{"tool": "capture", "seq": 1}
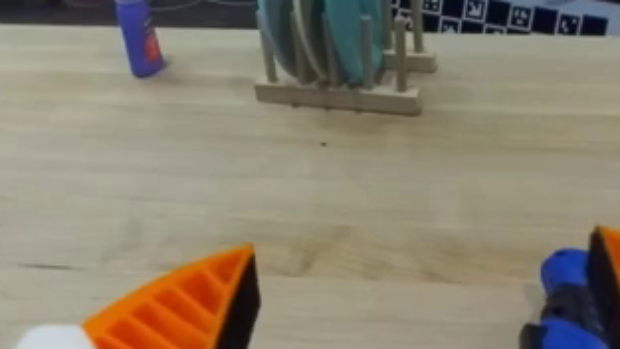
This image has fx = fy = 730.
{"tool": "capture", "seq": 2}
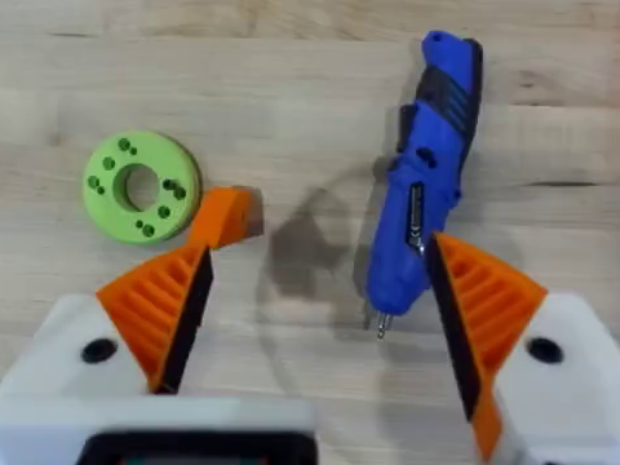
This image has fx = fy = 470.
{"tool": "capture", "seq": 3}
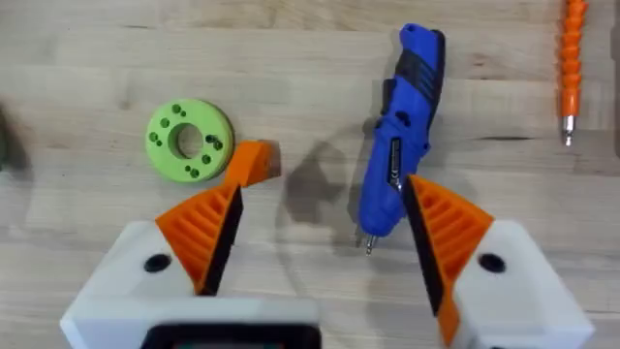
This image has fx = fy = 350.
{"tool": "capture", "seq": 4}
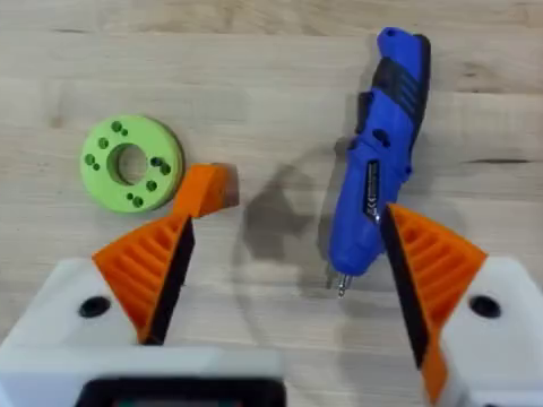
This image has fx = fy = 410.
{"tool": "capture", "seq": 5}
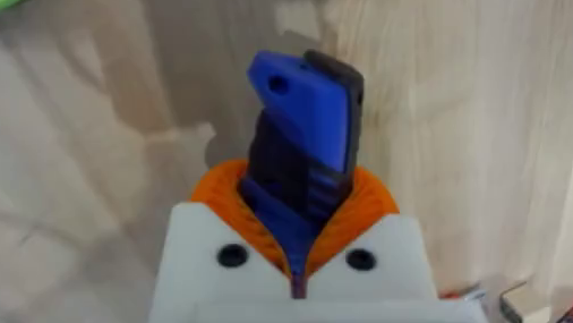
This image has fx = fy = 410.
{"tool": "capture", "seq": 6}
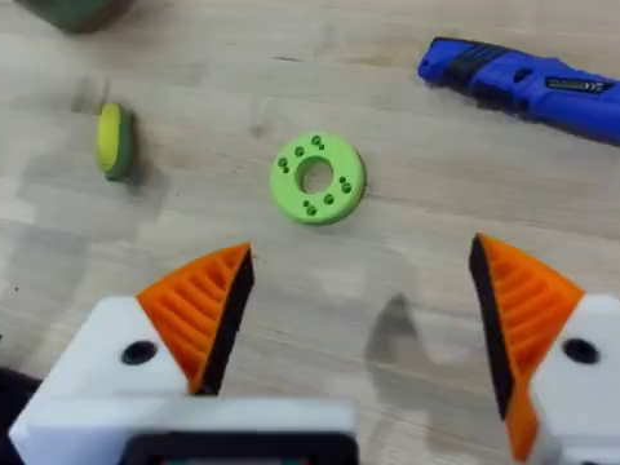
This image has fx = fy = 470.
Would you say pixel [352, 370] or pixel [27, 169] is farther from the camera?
pixel [27, 169]
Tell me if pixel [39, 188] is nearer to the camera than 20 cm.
No.
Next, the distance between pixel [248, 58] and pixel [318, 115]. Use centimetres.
11
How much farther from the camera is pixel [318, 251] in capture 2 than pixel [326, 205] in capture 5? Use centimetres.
21
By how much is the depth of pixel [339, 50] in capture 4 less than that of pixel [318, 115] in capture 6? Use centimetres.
11
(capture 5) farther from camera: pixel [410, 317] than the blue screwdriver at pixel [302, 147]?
No.
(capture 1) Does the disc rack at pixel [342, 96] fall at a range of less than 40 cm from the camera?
No.
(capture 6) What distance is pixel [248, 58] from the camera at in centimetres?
51
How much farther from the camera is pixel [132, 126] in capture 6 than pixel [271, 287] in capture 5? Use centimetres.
42
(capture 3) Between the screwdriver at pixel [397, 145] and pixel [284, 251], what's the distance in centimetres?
17
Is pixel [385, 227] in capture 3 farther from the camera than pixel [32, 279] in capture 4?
No.
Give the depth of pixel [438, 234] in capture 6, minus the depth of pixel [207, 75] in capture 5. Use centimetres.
21
